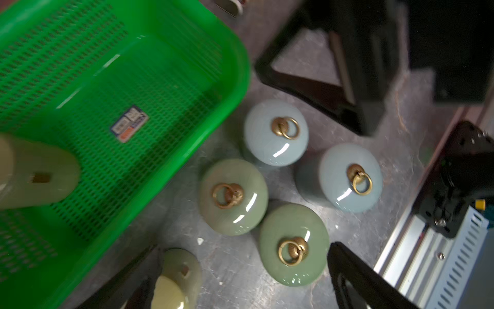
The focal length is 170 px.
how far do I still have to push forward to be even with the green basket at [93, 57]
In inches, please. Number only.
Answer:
9.9
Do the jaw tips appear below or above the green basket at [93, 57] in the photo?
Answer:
below
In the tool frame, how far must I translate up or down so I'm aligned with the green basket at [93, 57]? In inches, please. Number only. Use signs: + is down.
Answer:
-3.6
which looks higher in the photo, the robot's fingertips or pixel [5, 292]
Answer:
the robot's fingertips
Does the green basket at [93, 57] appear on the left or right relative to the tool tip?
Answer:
left
